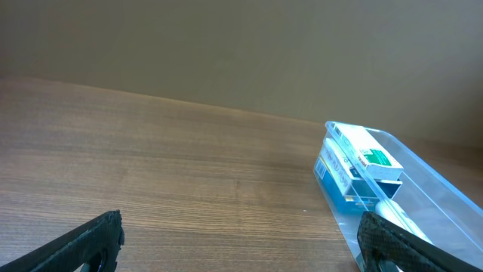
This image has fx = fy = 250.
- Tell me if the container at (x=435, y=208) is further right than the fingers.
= yes
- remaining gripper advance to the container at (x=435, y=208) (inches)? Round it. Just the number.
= 7
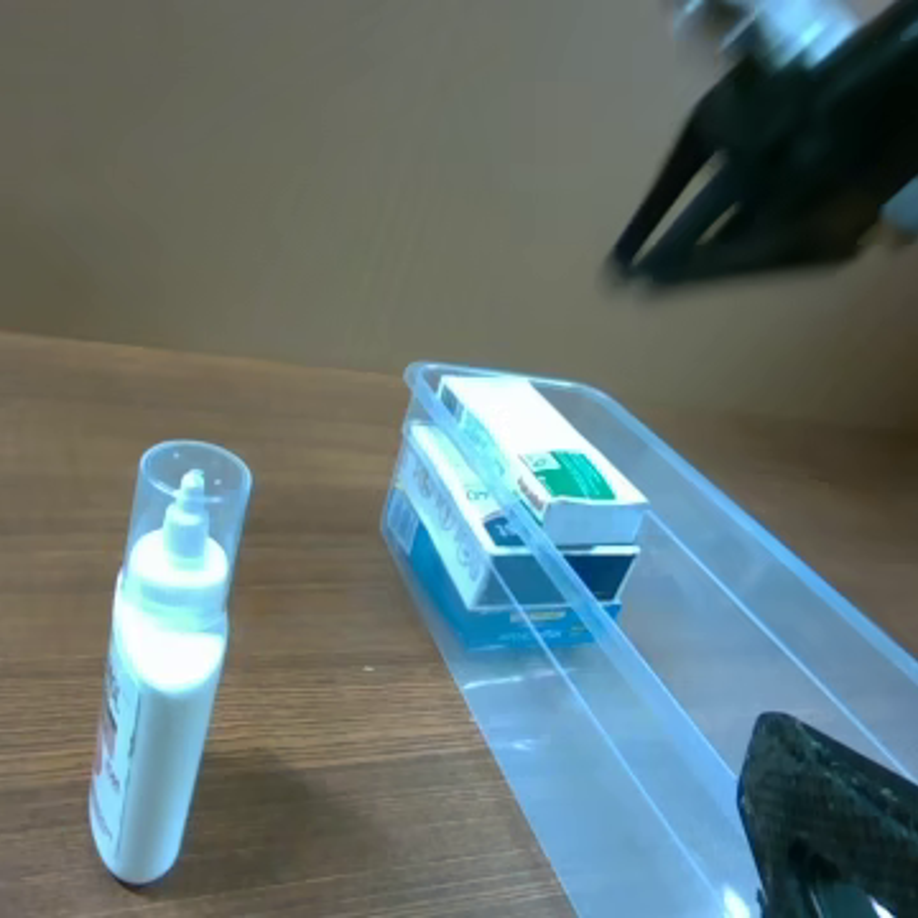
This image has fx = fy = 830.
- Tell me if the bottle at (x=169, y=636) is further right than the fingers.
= no
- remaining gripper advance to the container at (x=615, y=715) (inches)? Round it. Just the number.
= 5
